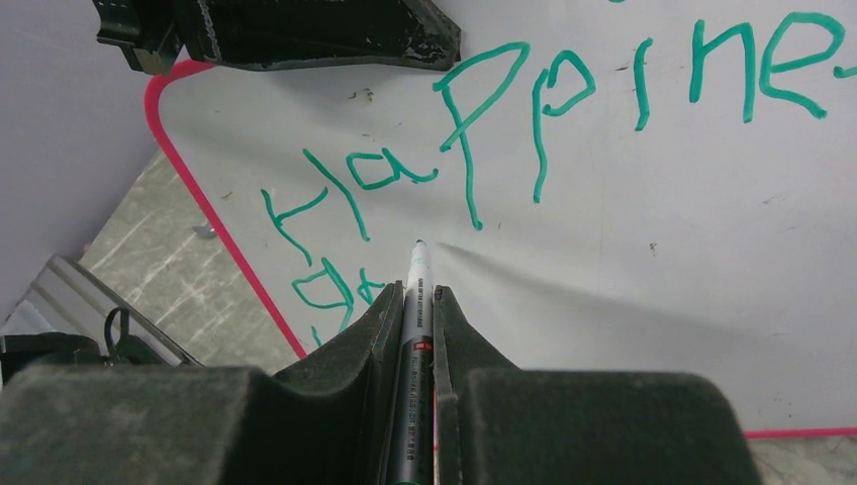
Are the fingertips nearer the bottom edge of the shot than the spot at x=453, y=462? No.
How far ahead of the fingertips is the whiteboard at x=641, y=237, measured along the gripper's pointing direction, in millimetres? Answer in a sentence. The remaining forward travel before the fingers are even with the whiteboard at x=641, y=237 is 43mm.
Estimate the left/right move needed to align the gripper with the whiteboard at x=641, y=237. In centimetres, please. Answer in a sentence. The left-right offset of the whiteboard at x=641, y=237 with respect to the end effector is 9.6cm right.
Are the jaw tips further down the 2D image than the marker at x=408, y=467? No.
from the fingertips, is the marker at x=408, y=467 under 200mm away Yes.
